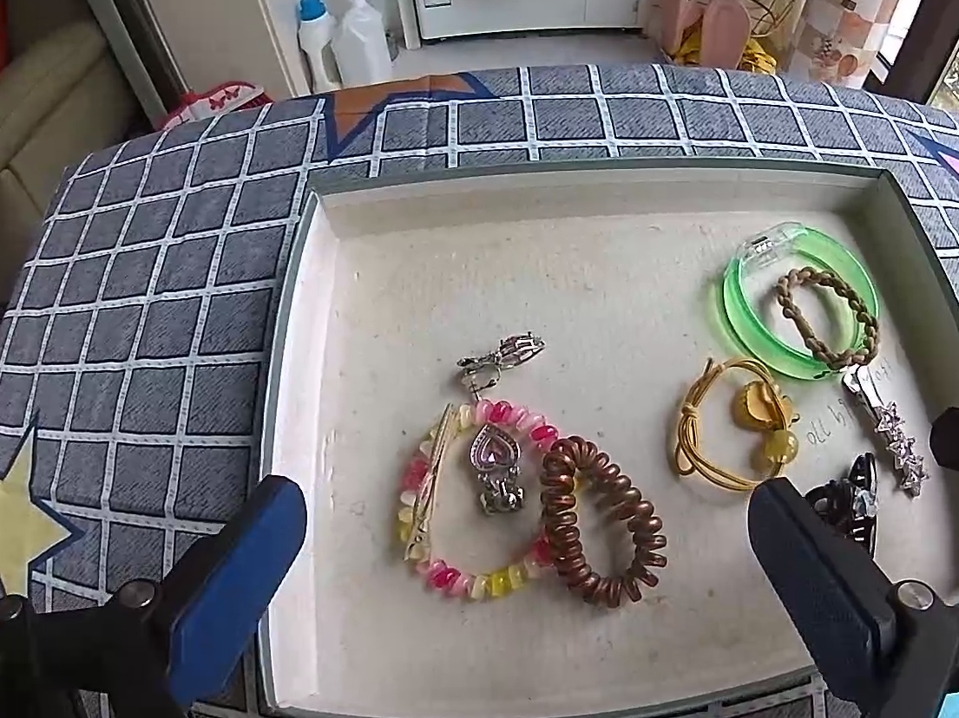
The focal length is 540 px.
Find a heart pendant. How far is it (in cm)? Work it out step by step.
Pixel: (494, 454)
Edges: (493, 424), (497, 514)
Size in pixels = √((497 - 493)² + (514 - 424)²) = 90 px
True size ≈ 3.3 cm
Distance from the camera = focal length · true size / size in pixels = 540 · 3.3 / 90 = 19.8 cm
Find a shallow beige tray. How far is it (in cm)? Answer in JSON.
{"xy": [607, 264], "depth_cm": 23.5}
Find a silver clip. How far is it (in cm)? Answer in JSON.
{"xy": [502, 355], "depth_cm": 20.1}
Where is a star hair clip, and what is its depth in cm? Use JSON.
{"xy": [887, 428], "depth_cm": 19.0}
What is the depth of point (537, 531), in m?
0.18
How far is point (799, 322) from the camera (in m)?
0.20
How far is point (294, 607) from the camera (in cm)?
15.5
